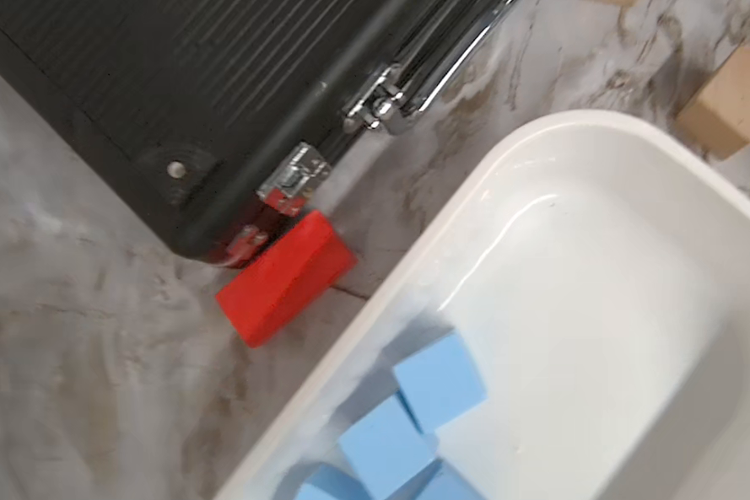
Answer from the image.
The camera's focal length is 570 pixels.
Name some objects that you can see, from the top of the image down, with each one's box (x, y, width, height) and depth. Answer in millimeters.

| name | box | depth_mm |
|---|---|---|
| red block | [216, 212, 140, 135] | 254 |
| blue block | [394, 331, 93, 102] | 232 |

